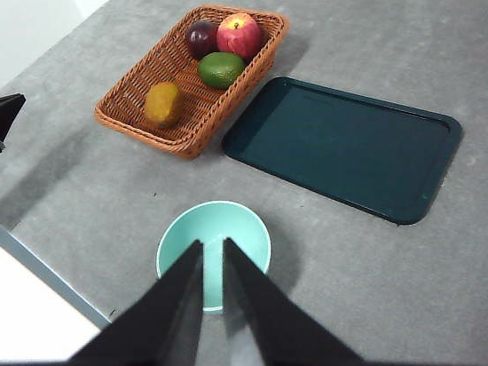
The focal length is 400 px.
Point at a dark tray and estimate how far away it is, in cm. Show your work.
Pixel: (374, 155)
Edge pixels: (251, 102), (442, 177)
Size in the image = sqrt((442 - 251)^2 + (177 - 102)^2) = 205 px
Physical size ≈ 26.8 cm
Distance from the camera = focal length * physical size / size in the image = 400 * 26.8 / 205 = 52.3 cm
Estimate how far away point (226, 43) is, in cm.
60.7
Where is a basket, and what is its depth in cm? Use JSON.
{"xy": [169, 63], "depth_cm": 66.5}
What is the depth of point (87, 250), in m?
0.514
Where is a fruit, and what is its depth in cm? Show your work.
Pixel: (220, 68)
Edge pixels: (205, 84), (232, 53)
Size in the image = sqrt((232 - 205)^2 + (84 - 53)^2) = 41 px
Physical size ≈ 6.0 cm
Distance from the camera = focal length * physical size / size in the image = 400 * 6.0 / 41 = 58.5 cm
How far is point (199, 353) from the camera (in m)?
0.402
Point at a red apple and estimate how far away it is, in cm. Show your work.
Pixel: (238, 36)
Edge pixels: (233, 53), (249, 15)
Size in the image = sqrt((249 - 233)^2 + (53 - 15)^2) = 41 px
Physical size ≈ 6.4 cm
Distance from the camera = focal length * physical size / size in the image = 400 * 6.4 / 41 = 62.4 cm
